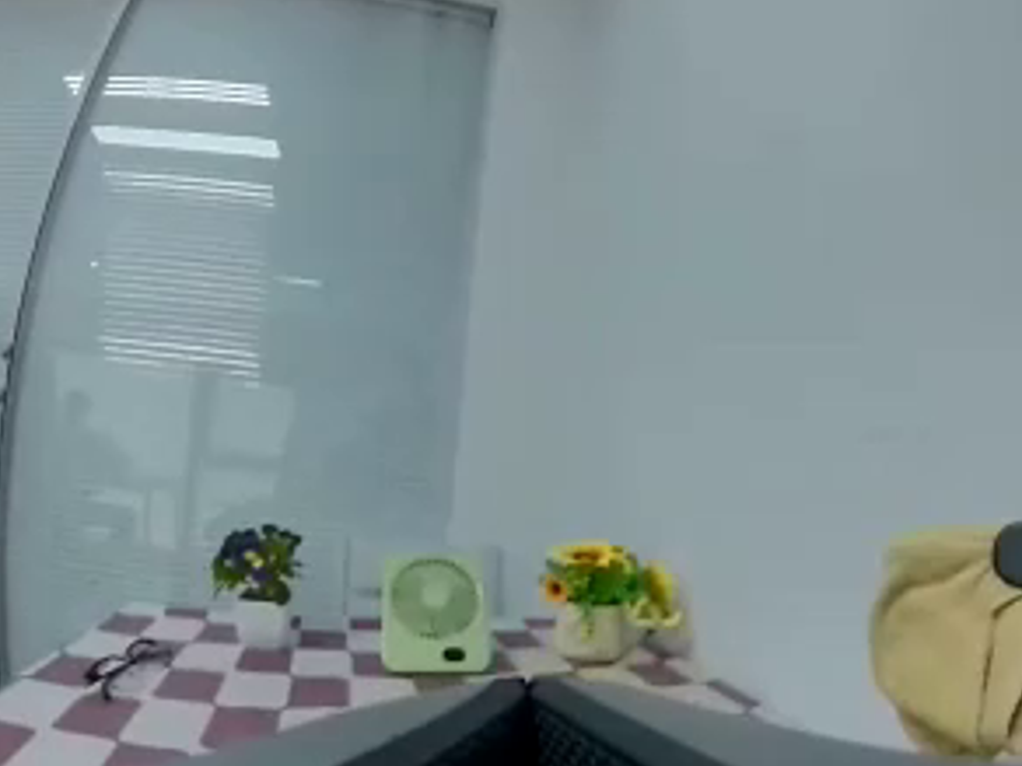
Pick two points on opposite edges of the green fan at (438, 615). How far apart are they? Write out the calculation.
True size ≈ 13.3 cm
Opposite edges: (379, 615), (488, 615)
Size in pixels = 488 - 379 = 109 px
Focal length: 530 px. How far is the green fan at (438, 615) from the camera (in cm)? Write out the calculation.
Distance from the camera = focal length · true size / size in pixels = 530 · 13.3 / 109 = 64.7 cm
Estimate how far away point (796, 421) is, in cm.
56.5
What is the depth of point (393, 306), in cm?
120.0
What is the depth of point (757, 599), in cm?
58.6
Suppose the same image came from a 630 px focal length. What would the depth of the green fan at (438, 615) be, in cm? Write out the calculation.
Distance from the camera = focal length · true size / size in pixels = 630 · 13.3 / 109 = 76.9 cm
